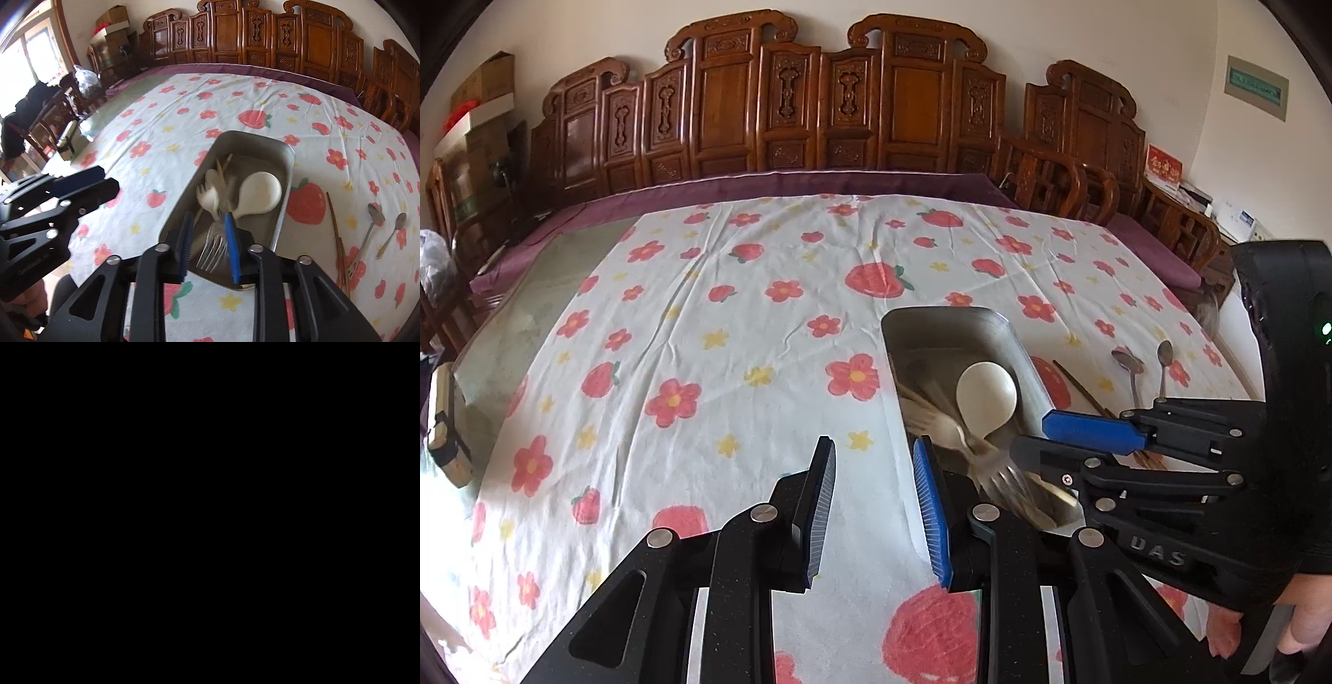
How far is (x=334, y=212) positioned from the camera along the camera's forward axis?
19.6cm

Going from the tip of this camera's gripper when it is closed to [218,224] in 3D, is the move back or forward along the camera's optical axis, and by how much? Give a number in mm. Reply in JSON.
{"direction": "forward", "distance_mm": 82}

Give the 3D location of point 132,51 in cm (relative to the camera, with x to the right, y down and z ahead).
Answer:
(-81.1, -133.1, 117.5)

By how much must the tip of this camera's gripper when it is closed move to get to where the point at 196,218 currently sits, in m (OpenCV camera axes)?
(-0.019, 0.022, 0.098)

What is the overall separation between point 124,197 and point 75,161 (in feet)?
0.96

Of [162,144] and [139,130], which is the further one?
[139,130]

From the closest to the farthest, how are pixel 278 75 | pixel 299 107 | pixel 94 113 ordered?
pixel 299 107
pixel 94 113
pixel 278 75

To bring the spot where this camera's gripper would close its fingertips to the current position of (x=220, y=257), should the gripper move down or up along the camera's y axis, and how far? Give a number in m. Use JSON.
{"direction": "down", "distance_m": 0.065}

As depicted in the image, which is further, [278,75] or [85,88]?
[85,88]

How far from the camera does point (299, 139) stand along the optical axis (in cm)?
29.8

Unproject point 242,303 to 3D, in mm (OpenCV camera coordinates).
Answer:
(41, 154, 151)

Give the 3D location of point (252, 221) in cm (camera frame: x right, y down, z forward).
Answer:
(6.1, 6.2, 21.5)

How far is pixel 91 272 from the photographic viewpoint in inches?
7.30

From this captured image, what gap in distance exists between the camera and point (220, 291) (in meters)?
0.16

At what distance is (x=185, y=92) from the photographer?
0.50 meters

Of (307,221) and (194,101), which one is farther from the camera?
(194,101)

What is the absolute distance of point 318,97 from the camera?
40.5 centimetres

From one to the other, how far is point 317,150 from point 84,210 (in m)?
0.37

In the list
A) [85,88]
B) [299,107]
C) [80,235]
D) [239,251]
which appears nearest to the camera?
[239,251]

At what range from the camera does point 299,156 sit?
0.888 ft

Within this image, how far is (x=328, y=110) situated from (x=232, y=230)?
0.50 m

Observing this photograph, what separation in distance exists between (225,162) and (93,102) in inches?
69.48

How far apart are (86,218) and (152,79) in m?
0.74

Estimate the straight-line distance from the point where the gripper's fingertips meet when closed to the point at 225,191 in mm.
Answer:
107

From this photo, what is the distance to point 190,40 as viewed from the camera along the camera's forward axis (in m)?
1.04

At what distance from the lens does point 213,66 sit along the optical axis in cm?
100.0

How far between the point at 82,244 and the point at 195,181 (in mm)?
255
